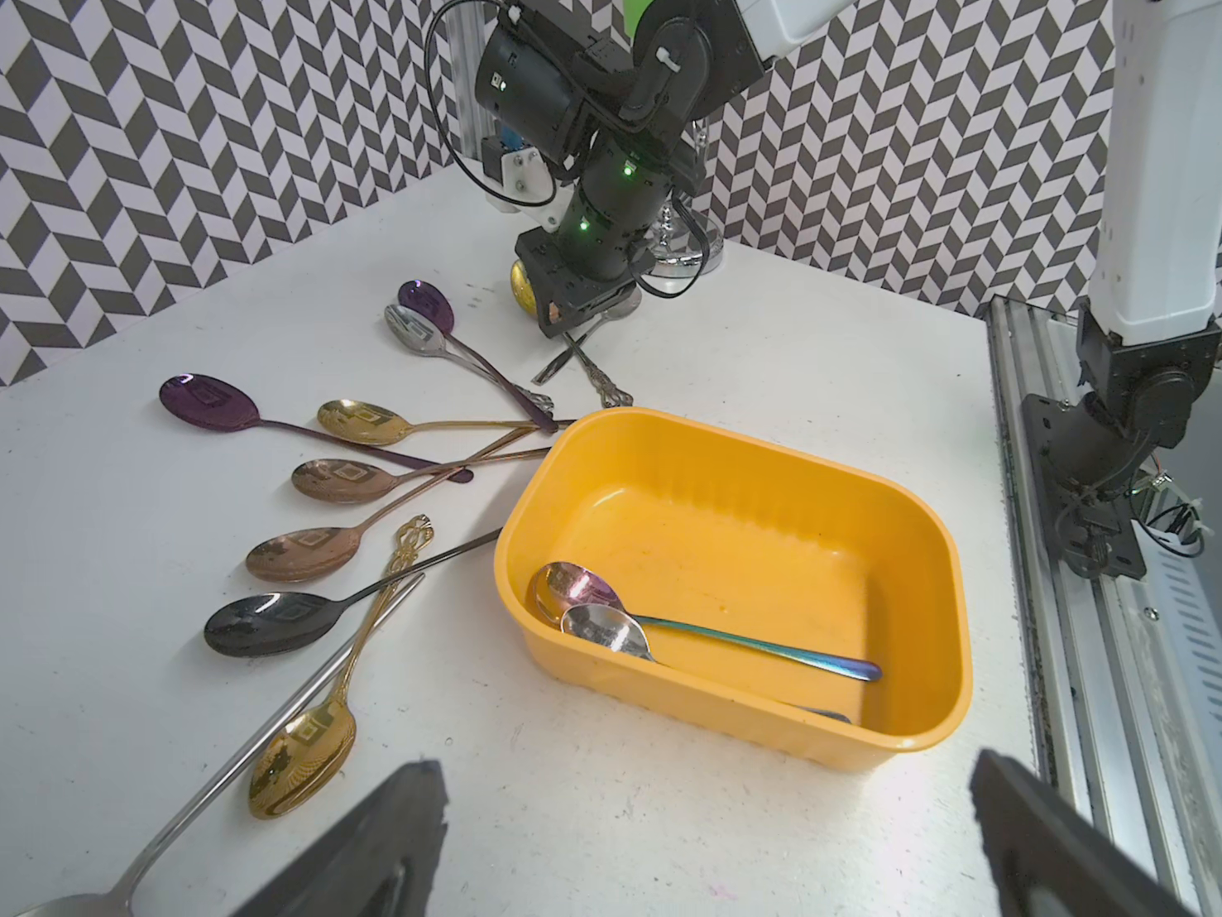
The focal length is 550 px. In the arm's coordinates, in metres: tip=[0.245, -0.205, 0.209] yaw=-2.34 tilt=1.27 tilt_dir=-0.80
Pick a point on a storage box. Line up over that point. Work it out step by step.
Storage box: pixel (740, 535)
Spot straight below the gripper: below the picture
Gap right in the picture: about 0.068 m
Gap up in the picture: about 0.203 m
Picture right, in the arm's axes = (cos(yaw), sin(yaw)) = (cos(-2.34), sin(-2.34)) = (-0.696, -0.718)
Picture up, in the arm's axes = (-sin(yaw), cos(yaw)) = (0.718, -0.696)
Move = gap right * picture right + gap up * picture up = 0.068 * (-0.696, -0.718) + 0.203 * (0.718, -0.696) = (0.098, -0.190) m
Goal = tip + move = (0.245, -0.205) + (0.098, -0.190) = (0.343, -0.395) m
Distance to move = sqrt(0.098^2 + (-0.190)^2) = 0.214 m
Lined up already (within 0.02 m)? 0.214 >= 0.02, so no
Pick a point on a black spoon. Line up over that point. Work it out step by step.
Black spoon: pixel (270, 621)
Spot straight below the gripper: below the picture
Gap right in the picture: about -0.188 m
Gap up in the picture: about 0.113 m
Picture right, in the arm's axes = (cos(yaw), sin(yaw)) = (cos(-2.34), sin(-2.34)) = (-0.696, -0.718)
Picture up, in the arm's axes = (-sin(yaw), cos(yaw)) = (0.718, -0.696)
Move = gap right * picture right + gap up * picture up = -0.188 * (-0.696, -0.718) + 0.113 * (0.718, -0.696) = (0.212, 0.056) m
Goal = tip + move = (0.245, -0.205) + (0.212, 0.056) = (0.457, -0.149) m
Distance to move = sqrt(0.212^2 + 0.056^2) = 0.219 m
Lined up already (within 0.02 m)? 0.219 >= 0.02, so no
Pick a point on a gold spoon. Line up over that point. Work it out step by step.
Gold spoon: pixel (304, 756)
Spot straight below the gripper: below the picture
Gap right in the picture: about -0.147 m
Gap up in the picture: about 0.055 m
Picture right, in the arm's axes = (cos(yaw), sin(yaw)) = (cos(-2.34), sin(-2.34)) = (-0.696, -0.718)
Picture up, in the arm's axes = (-sin(yaw), cos(yaw)) = (0.718, -0.696)
Move = gap right * picture right + gap up * picture up = -0.147 * (-0.696, -0.718) + 0.055 * (0.718, -0.696) = (0.142, 0.067) m
Goal = tip + move = (0.245, -0.205) + (0.142, 0.067) = (0.387, -0.138) m
Distance to move = sqrt(0.142^2 + 0.067^2) = 0.157 m
Lined up already (within 0.02 m)? 0.157 >= 0.02, so no
